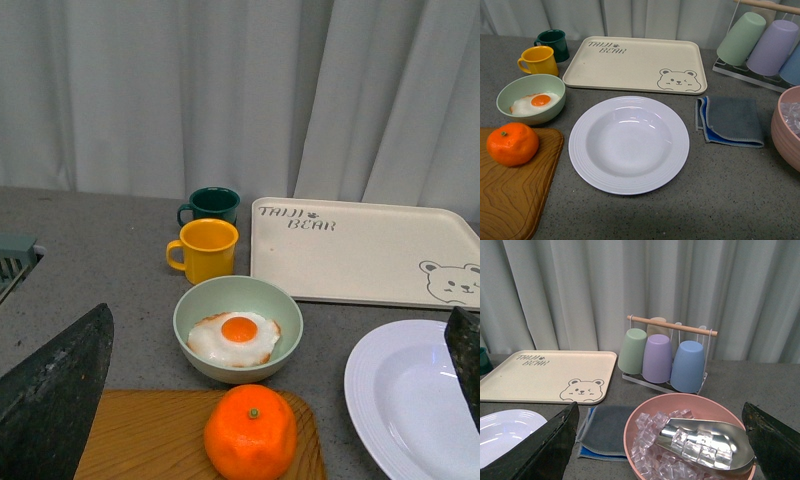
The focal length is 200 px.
Along the approach axis only, how far from the fingertips to the pink ice bowl at (645, 415)? Report lengths in inches.
Answer:
7.6
In the wrist camera, up or down from the end effector centerline, how far is the pink ice bowl at (645, 415)? Report lengths in inches.
Answer:
down 7.8
